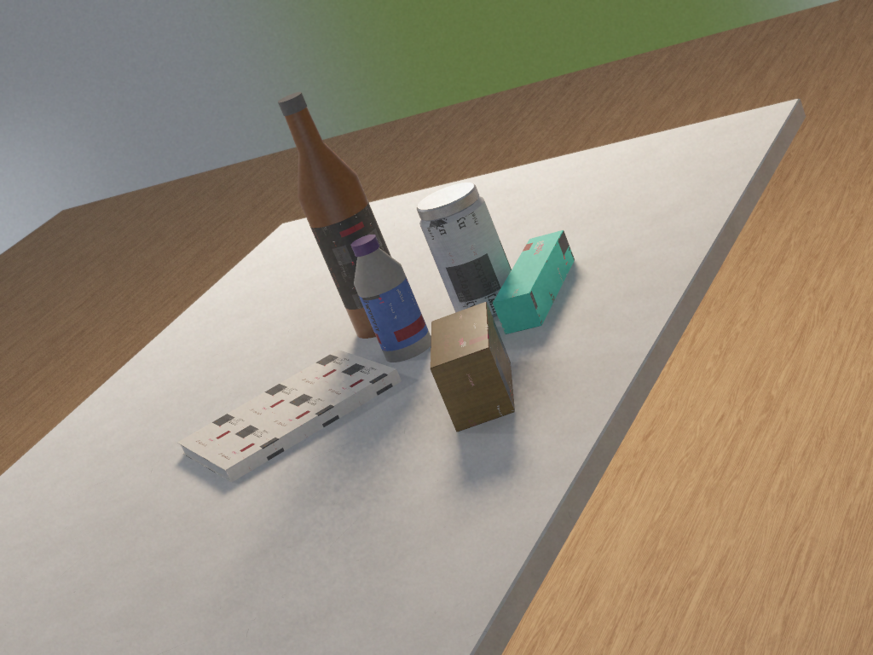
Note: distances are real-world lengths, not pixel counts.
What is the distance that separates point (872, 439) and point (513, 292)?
1.446 meters

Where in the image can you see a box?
[534, 282]

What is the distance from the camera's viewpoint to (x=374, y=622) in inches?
52.85

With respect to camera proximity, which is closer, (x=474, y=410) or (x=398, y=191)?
(x=474, y=410)

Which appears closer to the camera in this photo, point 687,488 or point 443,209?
point 443,209

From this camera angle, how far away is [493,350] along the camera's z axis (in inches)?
63.80

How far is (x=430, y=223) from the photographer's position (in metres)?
1.851

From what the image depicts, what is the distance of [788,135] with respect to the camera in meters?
2.138

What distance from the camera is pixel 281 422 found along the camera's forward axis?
178.9 centimetres

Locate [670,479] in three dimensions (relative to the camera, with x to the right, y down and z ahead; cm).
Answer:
(45.5, 29.6, 319.0)

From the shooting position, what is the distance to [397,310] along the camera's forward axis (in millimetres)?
1846

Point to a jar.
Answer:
[464,245]

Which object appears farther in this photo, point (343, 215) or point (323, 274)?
point (323, 274)

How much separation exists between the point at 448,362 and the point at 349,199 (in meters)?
0.386

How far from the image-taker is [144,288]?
603.1 centimetres

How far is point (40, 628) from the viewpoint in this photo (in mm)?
1576

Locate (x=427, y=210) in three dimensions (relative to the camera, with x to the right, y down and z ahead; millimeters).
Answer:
(-10, -132, 1846)

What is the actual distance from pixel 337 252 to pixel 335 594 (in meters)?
0.616

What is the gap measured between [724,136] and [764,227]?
2.102 meters
